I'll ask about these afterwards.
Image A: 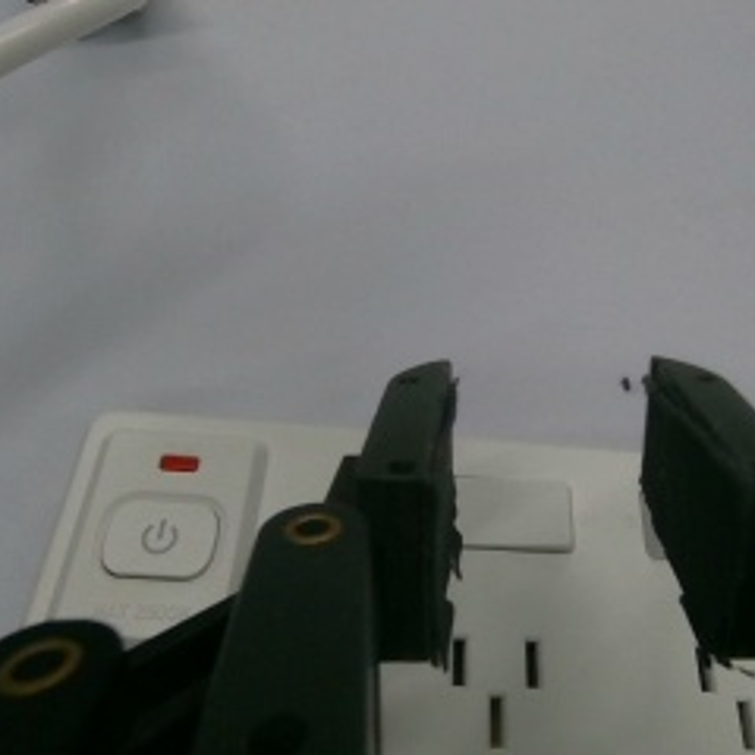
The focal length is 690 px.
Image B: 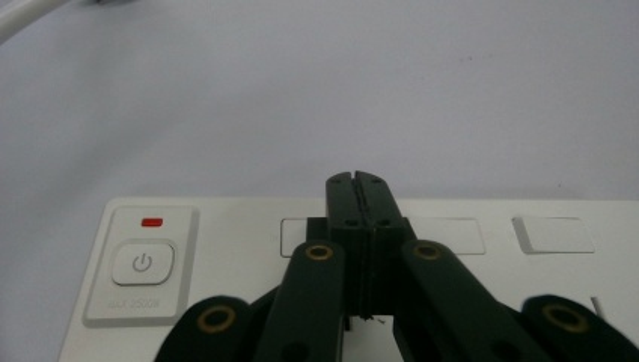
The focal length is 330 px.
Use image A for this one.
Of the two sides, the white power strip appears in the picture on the right.
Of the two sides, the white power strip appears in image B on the left.
